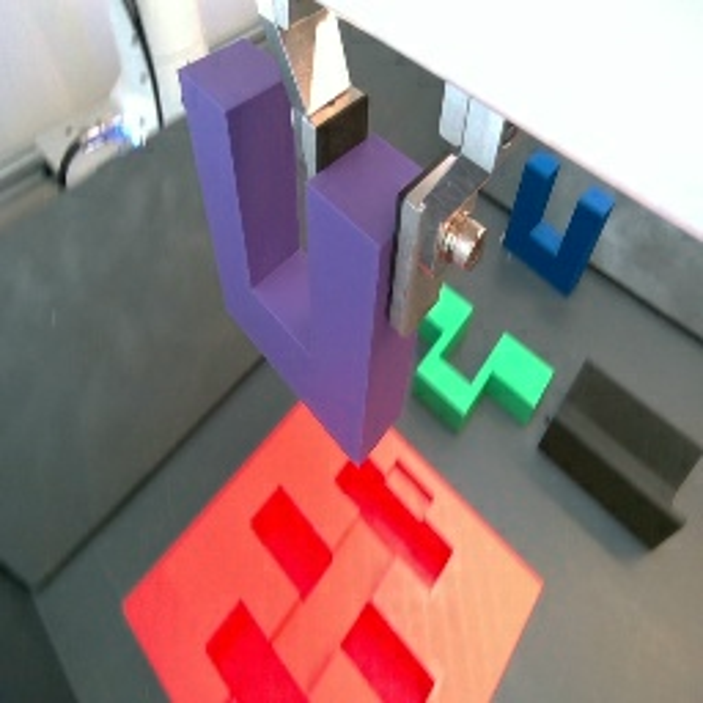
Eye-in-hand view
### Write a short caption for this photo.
A robot gripper holds a purple U-shaped block above a red board with recessed slots.

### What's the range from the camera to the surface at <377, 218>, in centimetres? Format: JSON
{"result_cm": 12.8}

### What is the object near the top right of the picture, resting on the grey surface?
A blue U-shaped block

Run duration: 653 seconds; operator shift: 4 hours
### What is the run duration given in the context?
The run duration is 653 seconds.

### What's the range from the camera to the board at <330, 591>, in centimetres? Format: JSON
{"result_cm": 33.7}

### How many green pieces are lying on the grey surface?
There is one green piece on the grey surface.

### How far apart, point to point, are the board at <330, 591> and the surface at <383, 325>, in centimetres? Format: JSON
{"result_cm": 24.0}

